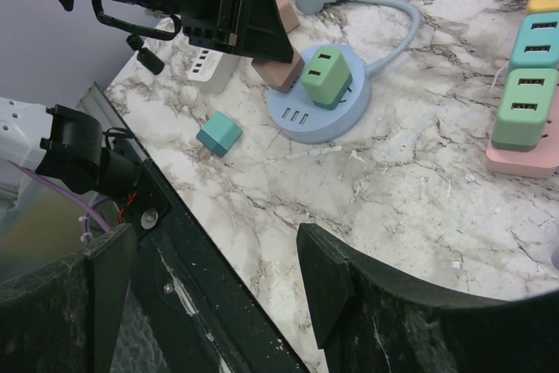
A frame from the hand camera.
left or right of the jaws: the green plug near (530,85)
right

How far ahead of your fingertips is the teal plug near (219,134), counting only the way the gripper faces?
236 millimeters

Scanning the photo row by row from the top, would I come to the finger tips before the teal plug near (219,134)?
no

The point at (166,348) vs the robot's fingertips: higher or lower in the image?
lower

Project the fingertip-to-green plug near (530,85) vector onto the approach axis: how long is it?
105 millimeters

